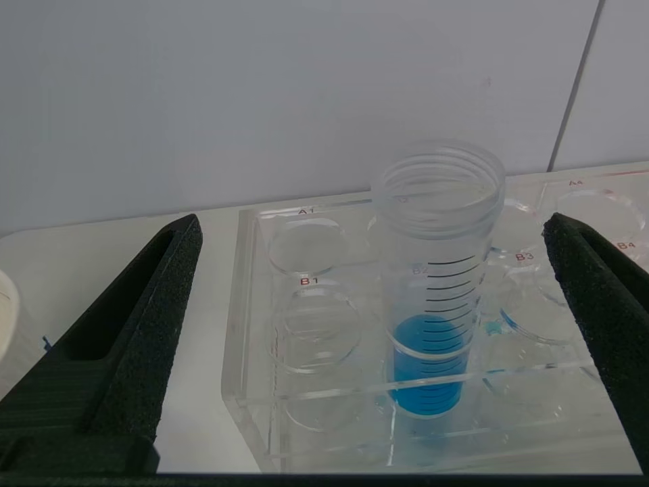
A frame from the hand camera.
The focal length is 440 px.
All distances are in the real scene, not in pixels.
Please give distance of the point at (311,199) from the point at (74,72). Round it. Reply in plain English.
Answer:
The distance separating the point at (311,199) and the point at (74,72) is roughly 16 cm.
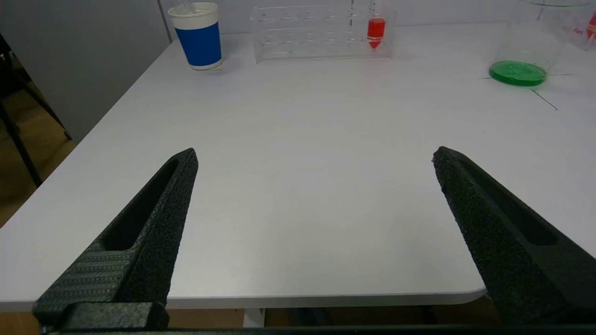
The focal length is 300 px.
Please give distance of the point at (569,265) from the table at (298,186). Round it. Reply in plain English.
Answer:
The distance separating the point at (569,265) and the table at (298,186) is roughly 24 cm.
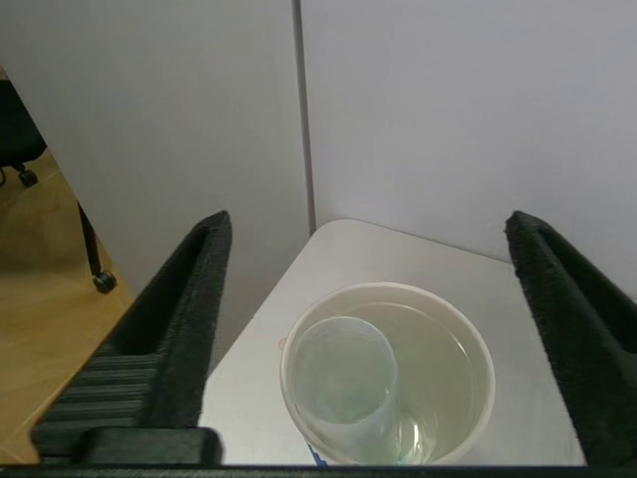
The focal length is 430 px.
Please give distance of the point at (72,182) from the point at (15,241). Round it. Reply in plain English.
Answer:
The distance separating the point at (72,182) and the point at (15,241) is roughly 129 cm.
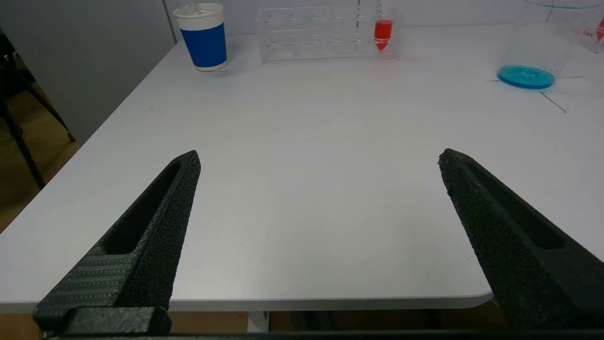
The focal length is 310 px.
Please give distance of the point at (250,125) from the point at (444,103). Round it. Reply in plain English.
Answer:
The distance separating the point at (250,125) and the point at (444,103) is roughly 26 cm.
